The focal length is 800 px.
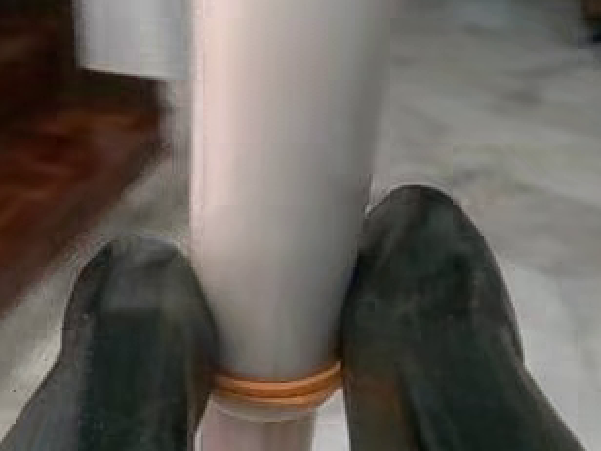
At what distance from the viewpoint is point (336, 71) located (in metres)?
0.08

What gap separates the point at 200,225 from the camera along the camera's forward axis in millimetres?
92

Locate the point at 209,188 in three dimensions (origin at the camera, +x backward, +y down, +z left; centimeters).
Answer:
(-9.1, -0.4, 1.1)

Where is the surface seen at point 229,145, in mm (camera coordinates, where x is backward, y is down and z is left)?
(-86, -9, 8)

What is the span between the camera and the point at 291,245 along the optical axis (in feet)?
0.28

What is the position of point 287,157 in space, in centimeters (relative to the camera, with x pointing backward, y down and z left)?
(-8.5, -0.7, 0.2)

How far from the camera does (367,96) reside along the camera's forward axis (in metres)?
0.09

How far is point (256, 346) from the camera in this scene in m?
0.09

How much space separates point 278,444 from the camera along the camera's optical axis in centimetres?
10.7

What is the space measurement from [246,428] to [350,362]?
22mm

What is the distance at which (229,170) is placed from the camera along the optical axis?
8.8 cm

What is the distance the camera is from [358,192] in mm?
90

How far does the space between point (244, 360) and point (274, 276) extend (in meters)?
0.01

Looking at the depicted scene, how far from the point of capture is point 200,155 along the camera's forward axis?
9.3 centimetres
